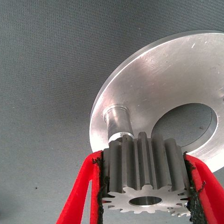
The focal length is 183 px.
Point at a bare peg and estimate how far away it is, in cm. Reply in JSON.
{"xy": [118, 122], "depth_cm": 10.7}
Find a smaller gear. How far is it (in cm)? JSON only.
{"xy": [146, 175], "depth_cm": 7.3}
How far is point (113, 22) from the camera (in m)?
0.096
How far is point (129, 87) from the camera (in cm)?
10.9
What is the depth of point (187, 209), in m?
0.089
